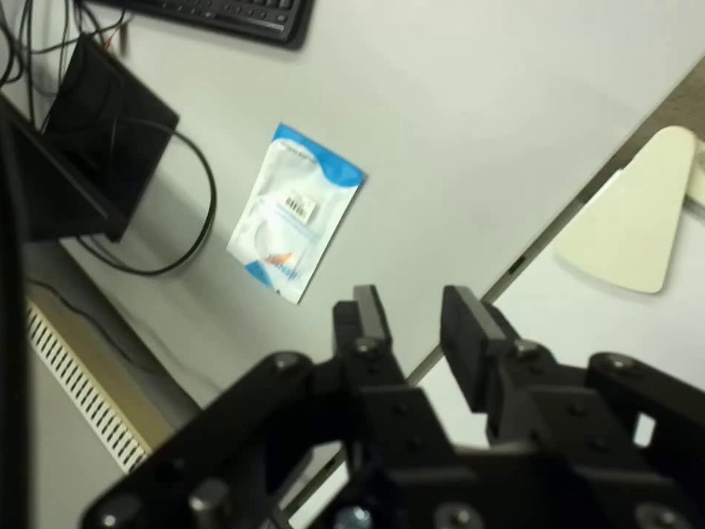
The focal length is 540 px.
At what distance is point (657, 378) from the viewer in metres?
0.12

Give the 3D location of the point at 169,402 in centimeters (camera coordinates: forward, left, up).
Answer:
(79.3, 27.6, -20.7)

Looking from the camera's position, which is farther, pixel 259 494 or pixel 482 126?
pixel 482 126

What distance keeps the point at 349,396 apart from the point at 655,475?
0.182 feet

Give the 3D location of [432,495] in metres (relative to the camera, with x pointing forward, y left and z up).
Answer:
(0.076, -0.011, -0.032)

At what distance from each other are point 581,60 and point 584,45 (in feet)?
0.05

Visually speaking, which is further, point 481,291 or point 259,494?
point 481,291

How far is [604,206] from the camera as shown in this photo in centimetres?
41.5

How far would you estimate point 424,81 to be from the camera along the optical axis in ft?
2.01

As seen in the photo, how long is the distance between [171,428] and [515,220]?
526 mm

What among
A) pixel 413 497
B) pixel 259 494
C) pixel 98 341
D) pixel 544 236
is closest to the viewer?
pixel 413 497

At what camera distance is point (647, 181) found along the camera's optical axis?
1.316ft

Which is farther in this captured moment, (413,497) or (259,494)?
(259,494)

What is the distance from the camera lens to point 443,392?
1.621ft

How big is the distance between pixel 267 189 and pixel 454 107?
269 mm

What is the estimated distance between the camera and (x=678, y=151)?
1.284 ft

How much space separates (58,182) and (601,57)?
632 mm

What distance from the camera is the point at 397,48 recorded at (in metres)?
0.62

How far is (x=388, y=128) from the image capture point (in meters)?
0.64

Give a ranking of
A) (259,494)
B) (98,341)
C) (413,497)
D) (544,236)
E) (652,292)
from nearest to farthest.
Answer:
(413,497) < (259,494) < (652,292) < (544,236) < (98,341)

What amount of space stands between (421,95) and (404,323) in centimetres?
26.6

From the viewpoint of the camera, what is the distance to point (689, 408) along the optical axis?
11.2 centimetres

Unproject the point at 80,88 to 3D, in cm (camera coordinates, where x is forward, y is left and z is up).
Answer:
(86.9, 45.2, 29.3)
